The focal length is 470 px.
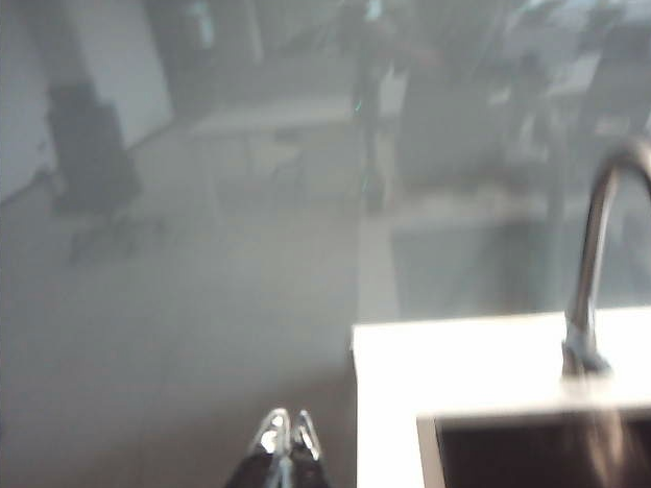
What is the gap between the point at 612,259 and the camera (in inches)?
28.20

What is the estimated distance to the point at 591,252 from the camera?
0.622m

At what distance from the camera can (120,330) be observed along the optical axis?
810mm

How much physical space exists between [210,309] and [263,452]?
727 millimetres

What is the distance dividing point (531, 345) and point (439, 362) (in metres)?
0.154

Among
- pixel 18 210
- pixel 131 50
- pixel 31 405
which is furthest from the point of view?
pixel 31 405

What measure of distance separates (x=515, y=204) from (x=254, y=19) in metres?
0.441

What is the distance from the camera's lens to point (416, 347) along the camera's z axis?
806 millimetres

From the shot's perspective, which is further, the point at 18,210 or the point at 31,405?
the point at 31,405

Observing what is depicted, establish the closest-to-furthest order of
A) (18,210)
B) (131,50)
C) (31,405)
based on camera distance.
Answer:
1. (131,50)
2. (18,210)
3. (31,405)

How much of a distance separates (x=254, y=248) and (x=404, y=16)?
38.8cm

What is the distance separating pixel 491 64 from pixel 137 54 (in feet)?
1.518

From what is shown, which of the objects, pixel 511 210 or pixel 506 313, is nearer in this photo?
pixel 511 210

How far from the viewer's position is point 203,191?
2.306 feet

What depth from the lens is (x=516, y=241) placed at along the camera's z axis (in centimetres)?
71.4

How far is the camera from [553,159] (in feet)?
2.155

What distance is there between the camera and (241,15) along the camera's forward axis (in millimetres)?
602

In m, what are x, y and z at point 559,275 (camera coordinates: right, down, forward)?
(0.367, 0.050, 0.737)

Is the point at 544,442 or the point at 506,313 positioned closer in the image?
the point at 544,442

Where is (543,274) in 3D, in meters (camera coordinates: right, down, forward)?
(0.341, 0.048, 0.738)

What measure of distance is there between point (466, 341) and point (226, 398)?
437 millimetres

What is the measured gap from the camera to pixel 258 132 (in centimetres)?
66.6

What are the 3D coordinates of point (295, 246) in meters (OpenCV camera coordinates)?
(-0.046, 0.004, 0.735)
